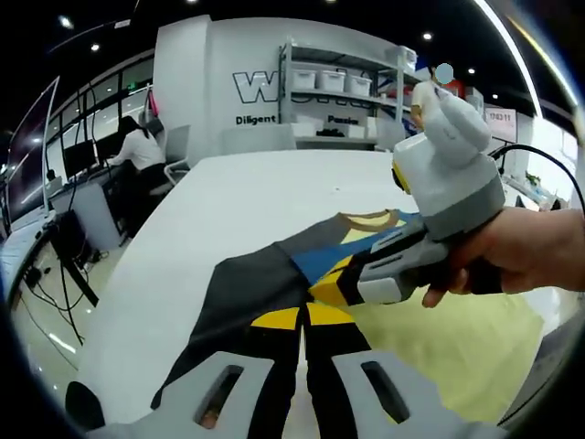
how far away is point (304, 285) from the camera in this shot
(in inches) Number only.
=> 8.5
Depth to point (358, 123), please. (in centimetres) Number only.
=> 249.7
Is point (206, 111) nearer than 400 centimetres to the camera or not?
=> yes
